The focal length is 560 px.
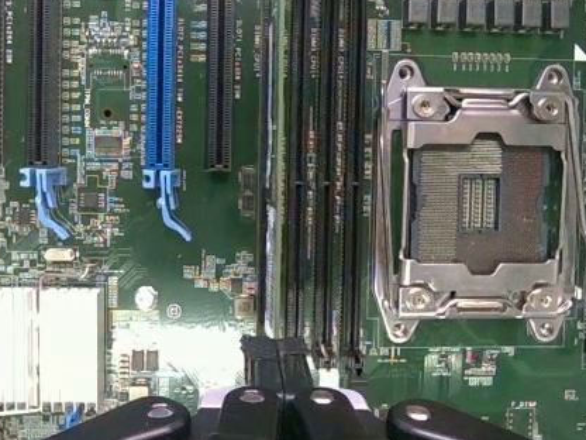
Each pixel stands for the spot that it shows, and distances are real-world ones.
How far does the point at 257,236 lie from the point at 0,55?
112 mm

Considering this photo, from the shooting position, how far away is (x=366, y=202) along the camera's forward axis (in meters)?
0.206

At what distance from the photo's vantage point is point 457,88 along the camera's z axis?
0.206 metres

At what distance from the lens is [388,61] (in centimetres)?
20.3

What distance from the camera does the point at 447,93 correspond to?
202 mm

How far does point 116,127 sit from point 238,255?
6.4cm

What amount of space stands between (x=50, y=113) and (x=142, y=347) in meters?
0.091

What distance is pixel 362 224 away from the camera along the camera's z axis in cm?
20.7

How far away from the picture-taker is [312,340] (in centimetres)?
20.8

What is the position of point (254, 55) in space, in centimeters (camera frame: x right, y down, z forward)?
(-1.4, -6.0, 19.7)

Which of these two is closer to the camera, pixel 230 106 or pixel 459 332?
pixel 230 106

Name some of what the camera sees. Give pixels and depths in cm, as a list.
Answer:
- ram [281, 134]: 19.8 cm
- CPU socket [483, 206]: 21.0 cm
- motherboard [127, 286]: 20.0 cm

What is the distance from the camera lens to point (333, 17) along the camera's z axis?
197 millimetres

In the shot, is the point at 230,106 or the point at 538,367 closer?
the point at 230,106

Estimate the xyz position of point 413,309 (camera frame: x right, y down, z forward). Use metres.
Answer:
(0.043, 0.032, 0.208)

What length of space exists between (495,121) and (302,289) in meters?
0.092

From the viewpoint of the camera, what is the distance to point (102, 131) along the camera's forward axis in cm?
19.3
